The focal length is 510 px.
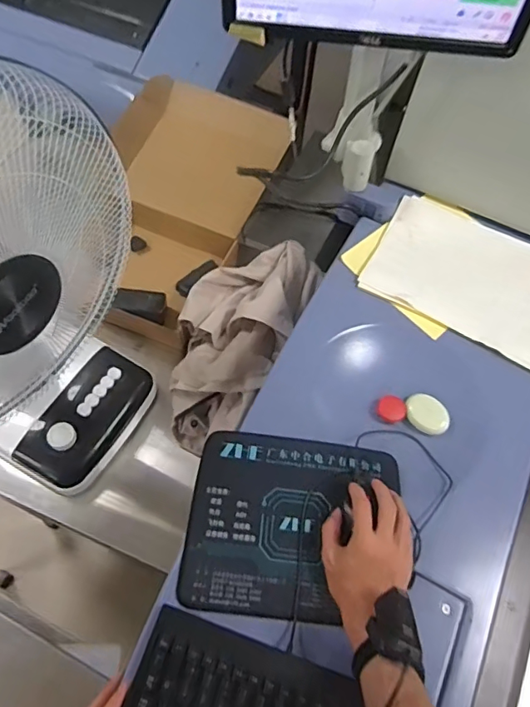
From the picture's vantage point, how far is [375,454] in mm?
677

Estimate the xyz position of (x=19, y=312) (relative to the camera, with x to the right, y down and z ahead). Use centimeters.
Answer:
(-28.8, -4.8, 59.2)

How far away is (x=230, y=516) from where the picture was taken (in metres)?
0.617

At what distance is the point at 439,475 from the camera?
0.664 metres

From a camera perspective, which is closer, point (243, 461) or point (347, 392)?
point (243, 461)

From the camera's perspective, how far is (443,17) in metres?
0.591

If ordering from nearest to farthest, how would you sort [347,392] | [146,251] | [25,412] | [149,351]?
[347,392] < [25,412] < [149,351] < [146,251]

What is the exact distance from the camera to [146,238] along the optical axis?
1151 millimetres

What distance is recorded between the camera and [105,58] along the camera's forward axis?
1.272 metres

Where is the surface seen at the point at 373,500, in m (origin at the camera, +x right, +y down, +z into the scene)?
(0.126, 0.168, 0.592)

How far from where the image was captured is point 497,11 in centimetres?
57.9

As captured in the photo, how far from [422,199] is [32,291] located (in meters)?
0.653

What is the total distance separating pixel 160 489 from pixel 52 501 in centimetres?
18.4

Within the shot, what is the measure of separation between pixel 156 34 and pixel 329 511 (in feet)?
3.920

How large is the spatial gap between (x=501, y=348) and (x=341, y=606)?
0.431m

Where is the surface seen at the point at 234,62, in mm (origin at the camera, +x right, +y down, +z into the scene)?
(-76, -720, 1224)

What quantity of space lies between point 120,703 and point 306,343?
1.555 feet

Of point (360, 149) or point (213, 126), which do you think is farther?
point (213, 126)

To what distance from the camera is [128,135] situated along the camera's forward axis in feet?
3.800

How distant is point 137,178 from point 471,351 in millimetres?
836

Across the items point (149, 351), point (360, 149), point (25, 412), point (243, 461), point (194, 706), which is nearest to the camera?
point (194, 706)

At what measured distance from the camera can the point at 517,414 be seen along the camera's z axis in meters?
0.708

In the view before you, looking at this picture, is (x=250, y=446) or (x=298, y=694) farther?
(x=250, y=446)
